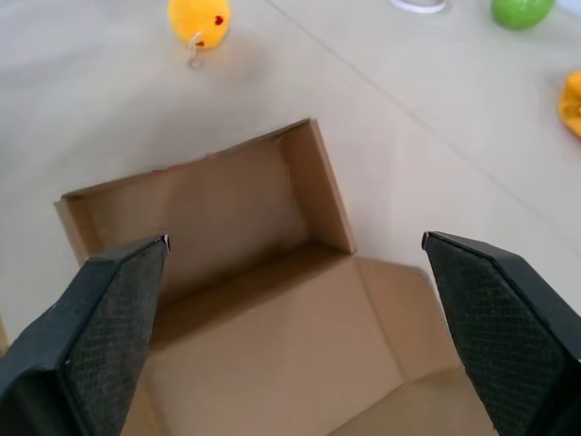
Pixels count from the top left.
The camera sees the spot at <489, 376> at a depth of 7.5 centimeters.
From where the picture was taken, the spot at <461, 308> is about 8.5 centimeters away.
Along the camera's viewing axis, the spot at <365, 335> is 23.8 centimeters out.
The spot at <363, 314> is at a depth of 23.9 centimeters.
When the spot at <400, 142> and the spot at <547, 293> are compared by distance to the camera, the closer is the spot at <547, 293>.
